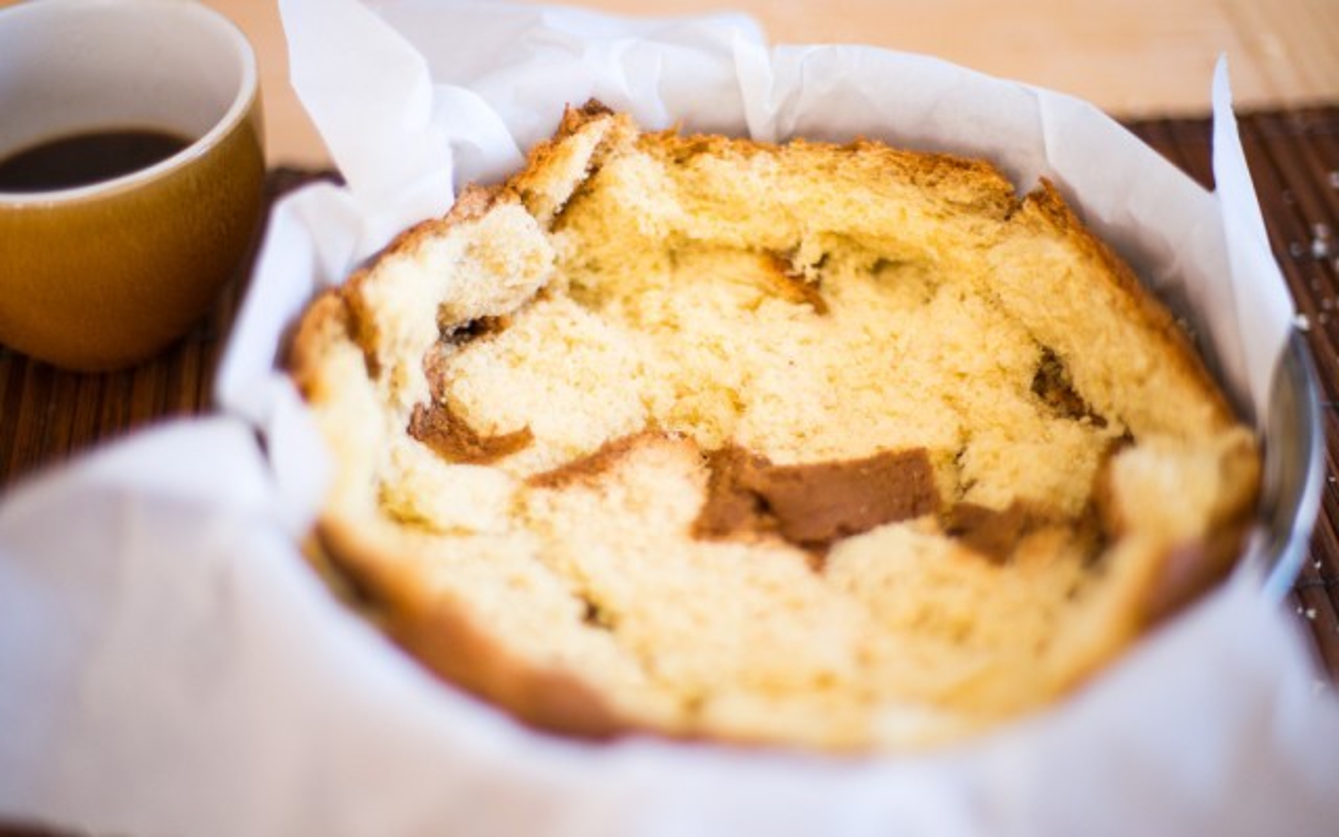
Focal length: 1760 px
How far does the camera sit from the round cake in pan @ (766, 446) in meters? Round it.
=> 0.42
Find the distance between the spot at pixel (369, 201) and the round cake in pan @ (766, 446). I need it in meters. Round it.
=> 0.11
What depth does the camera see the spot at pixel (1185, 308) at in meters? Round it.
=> 0.41
